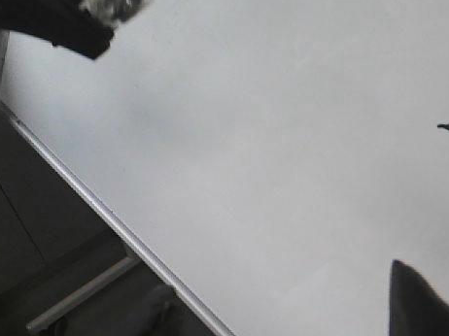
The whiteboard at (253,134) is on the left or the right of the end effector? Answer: Left.
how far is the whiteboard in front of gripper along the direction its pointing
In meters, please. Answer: 0.329 metres.
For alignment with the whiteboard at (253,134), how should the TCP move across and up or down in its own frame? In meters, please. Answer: Left 0.029 metres / down 0.039 metres.
